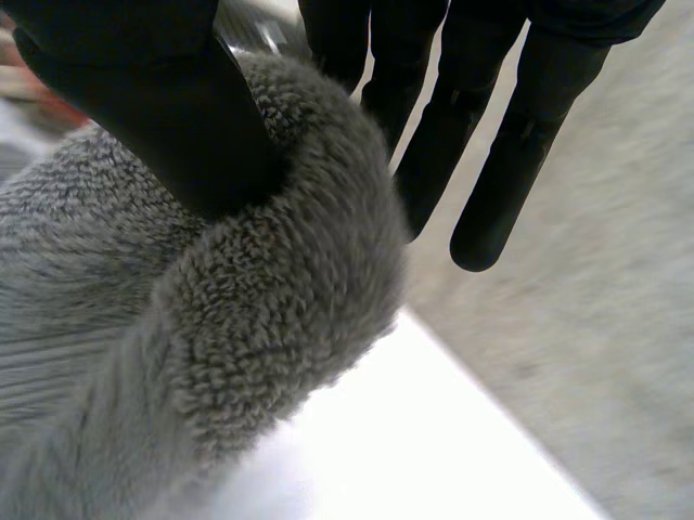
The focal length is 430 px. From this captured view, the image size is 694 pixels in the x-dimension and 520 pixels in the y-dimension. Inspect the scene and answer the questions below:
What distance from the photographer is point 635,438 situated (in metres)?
0.569

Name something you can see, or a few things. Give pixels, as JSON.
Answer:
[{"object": "towel", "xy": [249, 303]}]

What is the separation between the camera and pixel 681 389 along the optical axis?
541 mm

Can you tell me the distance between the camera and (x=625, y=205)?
56.8 cm

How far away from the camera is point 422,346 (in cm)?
66.1

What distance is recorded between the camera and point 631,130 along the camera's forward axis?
561mm

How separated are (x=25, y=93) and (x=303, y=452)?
47.6 centimetres

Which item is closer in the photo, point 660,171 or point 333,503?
point 333,503

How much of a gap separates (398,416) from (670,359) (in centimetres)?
37.5

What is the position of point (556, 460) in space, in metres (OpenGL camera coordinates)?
(0.314, -0.302, -0.623)

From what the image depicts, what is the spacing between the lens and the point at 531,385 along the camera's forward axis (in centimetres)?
64.1

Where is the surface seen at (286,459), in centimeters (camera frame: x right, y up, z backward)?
(-4.4, -15.8, -33.0)

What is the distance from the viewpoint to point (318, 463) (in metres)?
0.345

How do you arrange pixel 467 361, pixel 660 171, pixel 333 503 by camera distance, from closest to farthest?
1. pixel 333 503
2. pixel 660 171
3. pixel 467 361

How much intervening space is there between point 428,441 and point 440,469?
1.31 inches

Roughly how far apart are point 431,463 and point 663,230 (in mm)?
421

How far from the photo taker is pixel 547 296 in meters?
0.629

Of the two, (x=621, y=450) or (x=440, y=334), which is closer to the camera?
(x=621, y=450)
